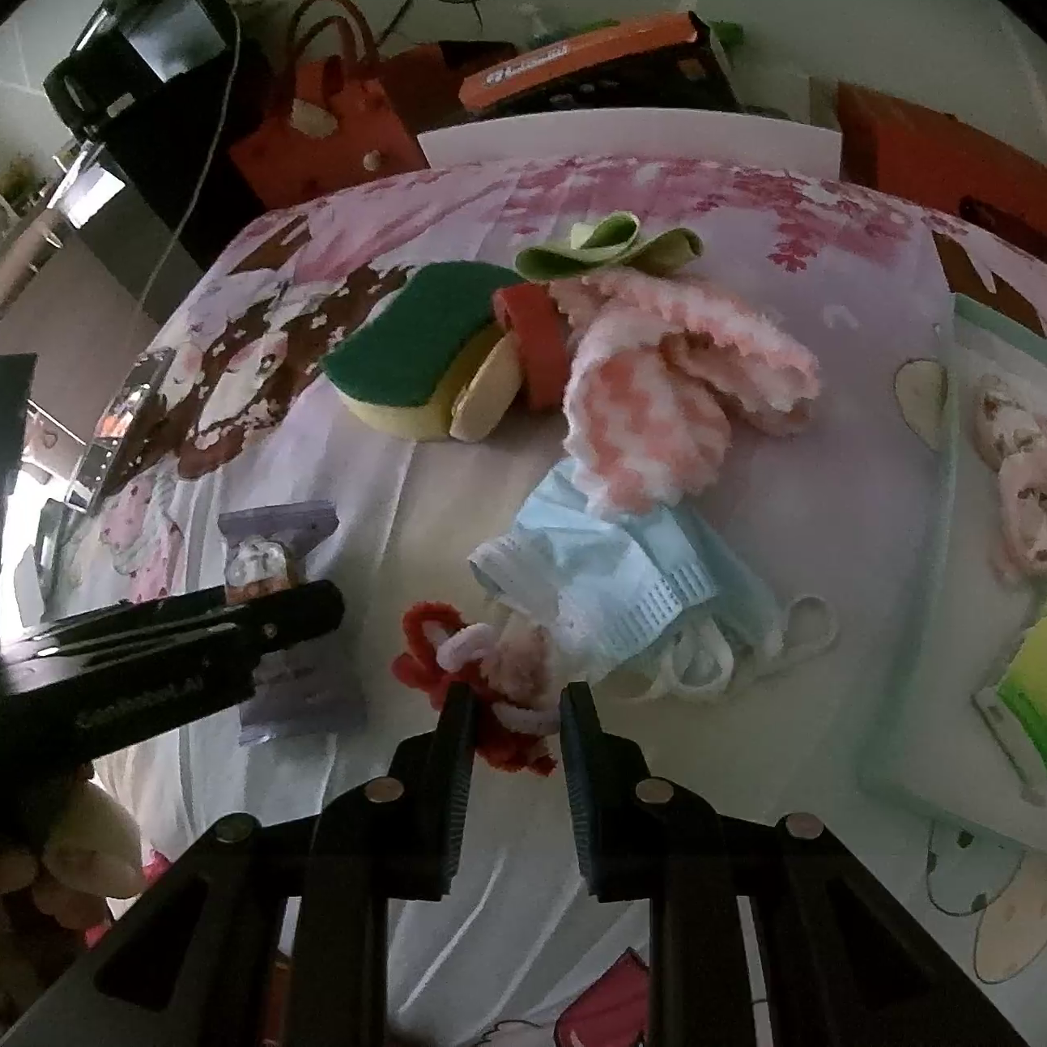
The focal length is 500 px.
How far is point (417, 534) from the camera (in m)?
0.198
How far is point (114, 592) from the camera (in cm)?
25.5
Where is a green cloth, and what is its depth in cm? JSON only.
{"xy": [594, 252], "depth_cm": 14.0}
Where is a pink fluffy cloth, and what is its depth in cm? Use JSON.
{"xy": [671, 358], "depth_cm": 15.7}
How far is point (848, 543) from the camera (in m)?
0.149
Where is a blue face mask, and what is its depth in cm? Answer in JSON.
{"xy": [653, 588], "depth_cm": 13.0}
